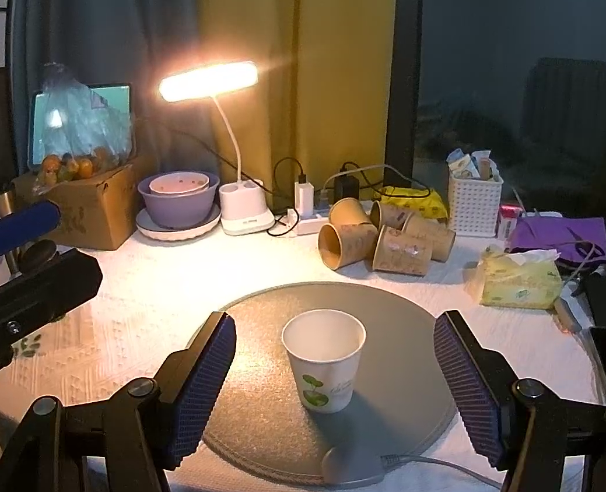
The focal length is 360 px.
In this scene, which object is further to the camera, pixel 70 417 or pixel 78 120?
pixel 78 120

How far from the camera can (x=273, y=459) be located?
27.8 cm

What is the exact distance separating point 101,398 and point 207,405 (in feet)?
1.06

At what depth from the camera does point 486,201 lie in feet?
2.02

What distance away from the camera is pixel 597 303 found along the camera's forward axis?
386 millimetres

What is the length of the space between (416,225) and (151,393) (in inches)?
21.49

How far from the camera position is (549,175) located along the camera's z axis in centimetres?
80.2

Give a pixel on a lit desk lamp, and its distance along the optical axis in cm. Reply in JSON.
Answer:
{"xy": [209, 81], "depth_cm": 49.7}

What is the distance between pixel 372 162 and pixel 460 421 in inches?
21.15

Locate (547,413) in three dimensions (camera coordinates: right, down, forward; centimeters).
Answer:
(5.3, 3.9, 6.0)

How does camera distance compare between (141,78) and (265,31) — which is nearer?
(265,31)

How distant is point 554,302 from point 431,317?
186 mm

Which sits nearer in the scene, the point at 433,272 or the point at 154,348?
the point at 154,348

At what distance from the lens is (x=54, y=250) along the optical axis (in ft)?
1.70

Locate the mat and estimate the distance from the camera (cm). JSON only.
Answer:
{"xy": [398, 323], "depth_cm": 44.3}

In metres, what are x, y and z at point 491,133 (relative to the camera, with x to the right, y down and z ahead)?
(0.447, -0.264, 0.739)

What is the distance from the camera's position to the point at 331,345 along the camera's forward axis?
341mm

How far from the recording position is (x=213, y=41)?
1.873 feet

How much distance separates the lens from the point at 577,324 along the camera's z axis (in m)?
0.37
